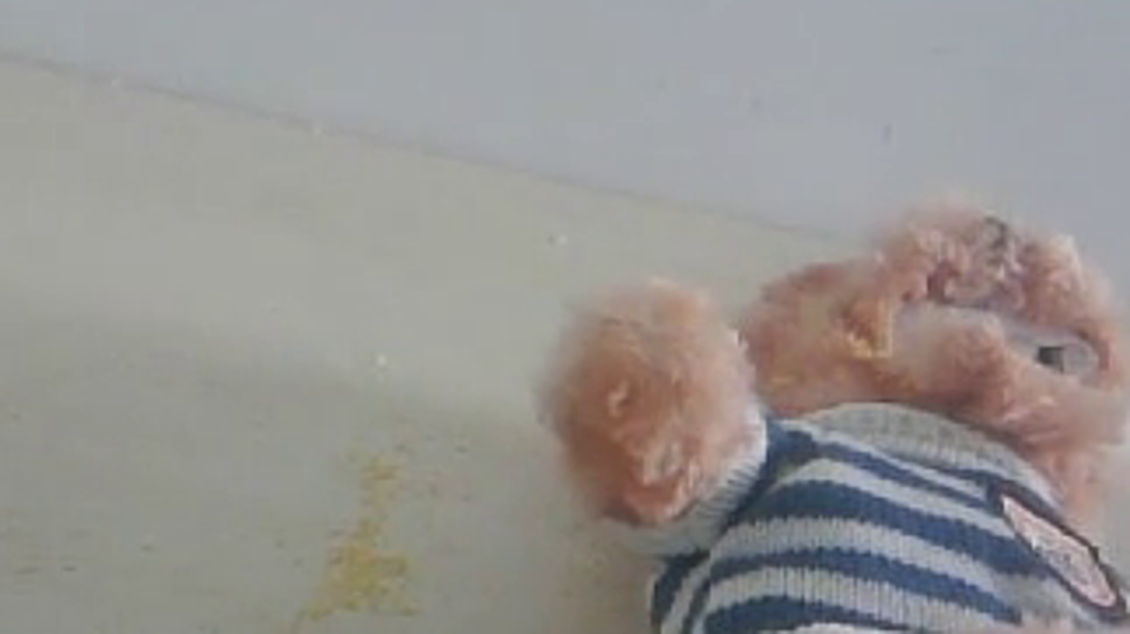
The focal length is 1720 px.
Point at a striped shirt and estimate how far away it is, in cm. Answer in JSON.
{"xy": [879, 527], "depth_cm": 36.2}
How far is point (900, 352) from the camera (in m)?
0.440
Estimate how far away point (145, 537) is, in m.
0.437
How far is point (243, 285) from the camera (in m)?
0.557
